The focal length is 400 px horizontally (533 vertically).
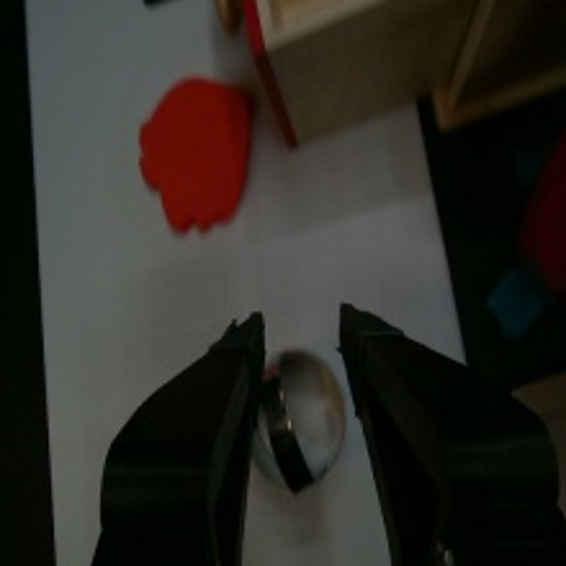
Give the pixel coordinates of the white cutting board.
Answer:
(106, 338)

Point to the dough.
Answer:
[204, 150]

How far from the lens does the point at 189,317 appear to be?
0.252 m

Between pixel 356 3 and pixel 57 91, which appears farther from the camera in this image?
pixel 57 91

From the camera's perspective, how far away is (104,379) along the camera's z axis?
25.7cm

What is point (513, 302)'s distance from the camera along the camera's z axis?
0.729 feet

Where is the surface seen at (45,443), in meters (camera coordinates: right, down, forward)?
(-0.156, 0.079, 0.260)

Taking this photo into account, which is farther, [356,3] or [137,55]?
[137,55]

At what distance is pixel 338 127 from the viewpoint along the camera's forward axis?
0.816 ft

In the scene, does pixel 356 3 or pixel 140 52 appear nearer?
pixel 356 3

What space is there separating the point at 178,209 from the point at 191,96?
0.195 feet

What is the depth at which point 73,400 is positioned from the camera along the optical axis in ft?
0.848

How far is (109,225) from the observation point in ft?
0.885

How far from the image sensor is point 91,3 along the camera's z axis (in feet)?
0.972

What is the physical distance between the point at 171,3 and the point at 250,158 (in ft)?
0.360

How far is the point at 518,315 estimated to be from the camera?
0.221 m

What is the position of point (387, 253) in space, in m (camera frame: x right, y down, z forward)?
(0.061, -0.013, 0.238)

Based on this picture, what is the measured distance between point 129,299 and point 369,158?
0.547 feet

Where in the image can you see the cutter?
(304, 418)

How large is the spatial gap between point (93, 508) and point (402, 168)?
0.248 meters
